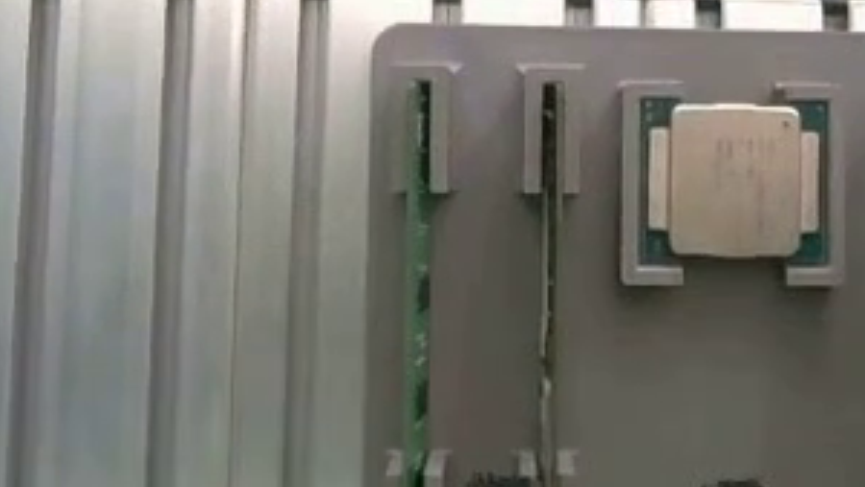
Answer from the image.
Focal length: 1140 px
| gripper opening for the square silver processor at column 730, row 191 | 1.9 in |
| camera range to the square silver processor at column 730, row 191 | 12.8 in |
